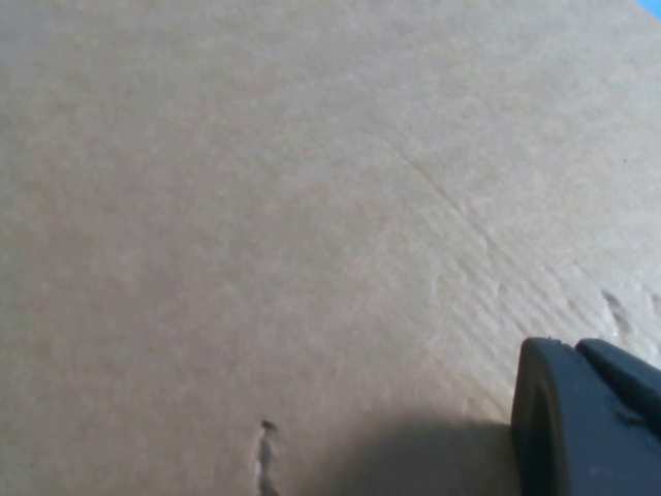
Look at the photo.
The spot at pixel (268, 378) appears at a camera distance of 0.123 m.
The spot at pixel (465, 25) lies at roughly 0.222 m from the camera.
Between the spot at pixel (616, 400) and the spot at pixel (98, 419), the distance is 0.085 m.
